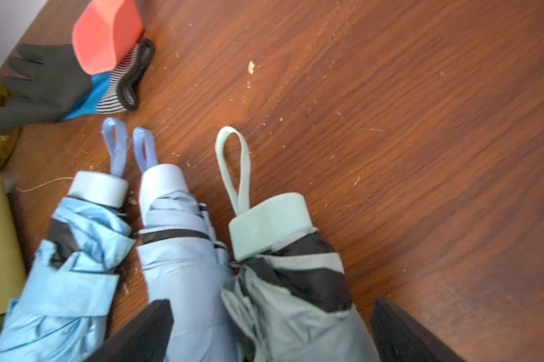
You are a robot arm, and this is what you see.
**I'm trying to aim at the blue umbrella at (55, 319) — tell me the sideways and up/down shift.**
16.8cm to the left / 7.9cm down

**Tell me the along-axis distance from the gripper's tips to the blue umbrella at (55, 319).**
5.0cm

